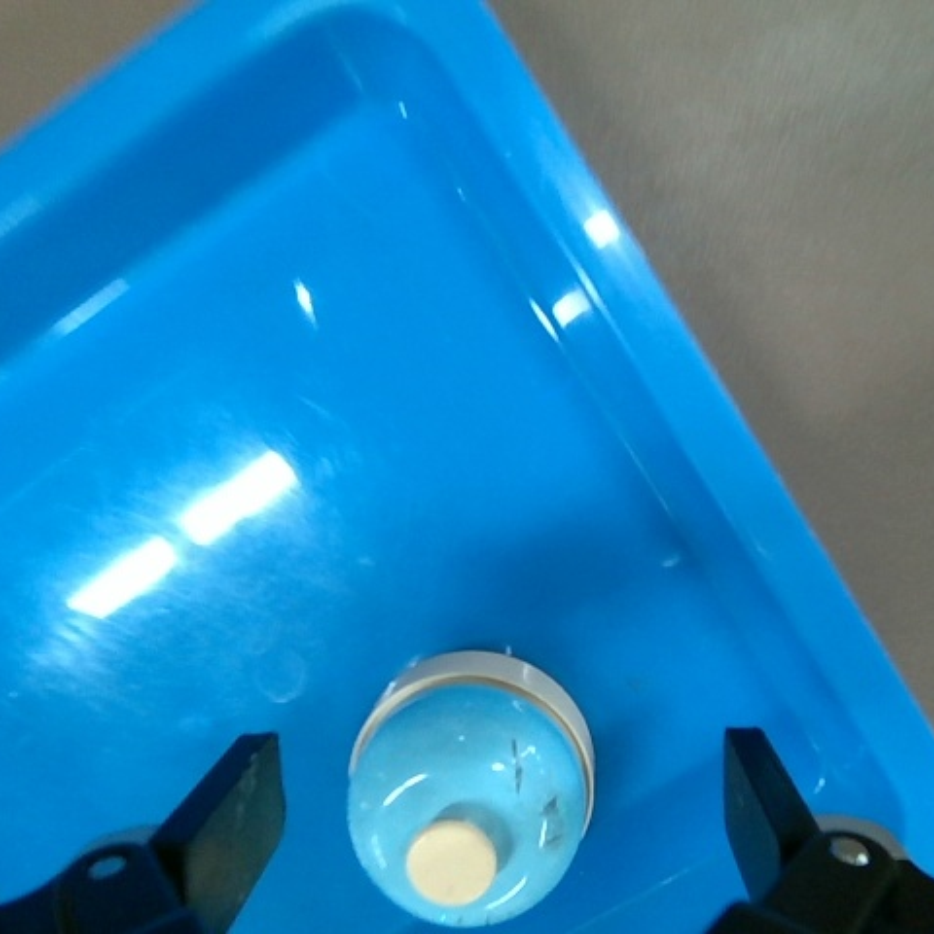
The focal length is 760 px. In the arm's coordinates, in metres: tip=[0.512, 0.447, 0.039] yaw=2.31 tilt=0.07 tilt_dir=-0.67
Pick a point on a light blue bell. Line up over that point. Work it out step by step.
Light blue bell: at (469, 802)
Spot straight below the gripper: (511, 705)
Offset right in the image ≈ -0.008 m
Offset up in the image ≈ -0.017 m
Image right, in the arm's axes = (cos(yaw), sin(yaw)) = (cos(2.31), sin(2.31)) = (-0.674, 0.739)
Image up, in the arm's axes = (-sin(yaw), cos(yaw)) = (-0.739, -0.674)
Move = offset right · image right + offset up · image up = -0.008 · (-0.674, 0.739) + (-0.017) · (-0.739, -0.674) = (0.018, 0.006) m
Target = tip + move = (0.512, 0.447) + (0.018, 0.006) = (0.530, 0.453) m
Length of the move = √(0.018² + 0.006²) = 0.019 m
Already lined up (within 0.02 m)? 0.019 < 0.02, so yes
